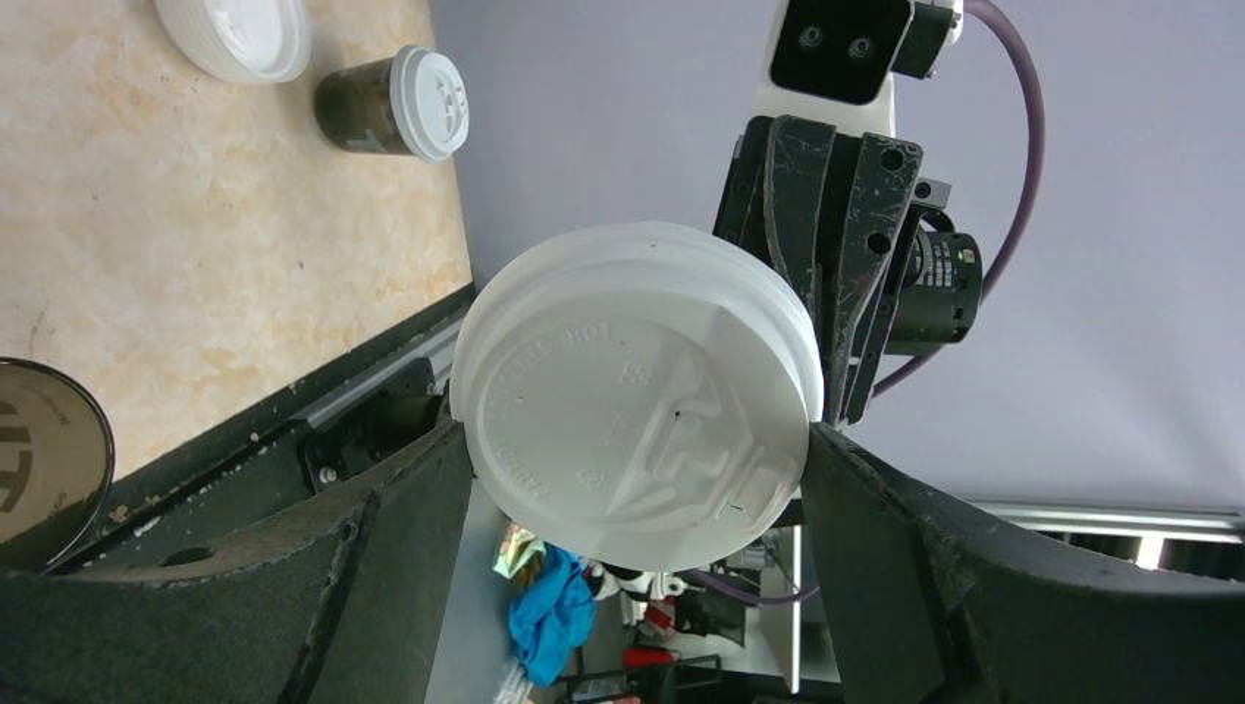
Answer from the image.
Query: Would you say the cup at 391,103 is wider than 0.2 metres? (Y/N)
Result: N
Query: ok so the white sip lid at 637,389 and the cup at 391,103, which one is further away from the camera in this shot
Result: the cup
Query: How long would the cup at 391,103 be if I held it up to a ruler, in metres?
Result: 0.118 metres
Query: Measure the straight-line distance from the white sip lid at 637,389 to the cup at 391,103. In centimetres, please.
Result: 43.8 centimetres
